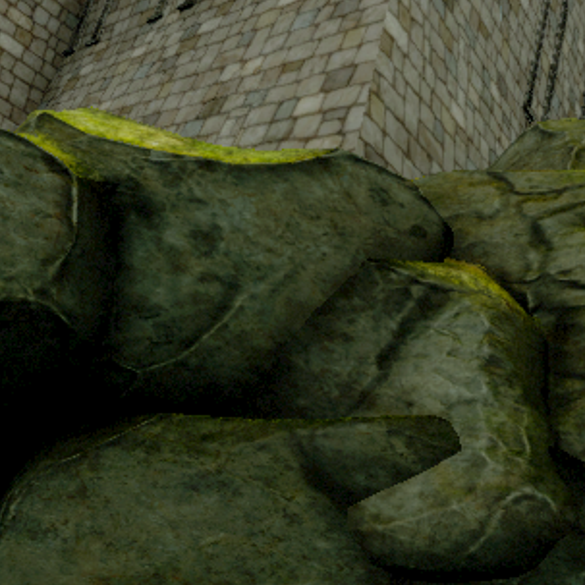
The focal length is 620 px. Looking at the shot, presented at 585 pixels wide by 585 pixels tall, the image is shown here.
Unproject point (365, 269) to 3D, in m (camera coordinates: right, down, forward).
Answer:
(0.51, -0.15, 4.20)

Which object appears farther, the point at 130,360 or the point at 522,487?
the point at 130,360

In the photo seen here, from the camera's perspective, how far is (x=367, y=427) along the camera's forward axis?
351cm

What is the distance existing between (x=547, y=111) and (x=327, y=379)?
1157 centimetres

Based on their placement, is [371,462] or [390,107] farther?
[390,107]

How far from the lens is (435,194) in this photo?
17.1ft

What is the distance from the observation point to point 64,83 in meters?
14.2

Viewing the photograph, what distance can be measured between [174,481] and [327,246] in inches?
70.0

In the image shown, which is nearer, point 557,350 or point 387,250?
point 557,350

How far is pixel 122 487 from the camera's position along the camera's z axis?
3357 mm

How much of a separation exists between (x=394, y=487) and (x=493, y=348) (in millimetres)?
1021

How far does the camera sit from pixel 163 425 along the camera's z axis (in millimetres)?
3629

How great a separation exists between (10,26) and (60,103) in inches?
95.4

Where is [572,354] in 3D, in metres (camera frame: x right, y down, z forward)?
(1.78, 0.40, 3.80)

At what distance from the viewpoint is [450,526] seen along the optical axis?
10.3ft

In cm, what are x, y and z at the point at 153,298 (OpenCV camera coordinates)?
(-83, 4, 380)

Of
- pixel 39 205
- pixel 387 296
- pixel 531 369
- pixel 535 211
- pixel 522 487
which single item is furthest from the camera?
pixel 535 211

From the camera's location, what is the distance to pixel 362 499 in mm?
3456

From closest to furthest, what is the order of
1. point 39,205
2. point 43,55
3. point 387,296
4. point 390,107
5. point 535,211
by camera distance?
point 39,205 < point 387,296 < point 535,211 < point 390,107 < point 43,55

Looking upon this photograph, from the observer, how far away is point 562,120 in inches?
242

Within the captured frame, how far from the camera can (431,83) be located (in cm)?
873

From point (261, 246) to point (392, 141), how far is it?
13.6 feet

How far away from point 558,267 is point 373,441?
1.88 m
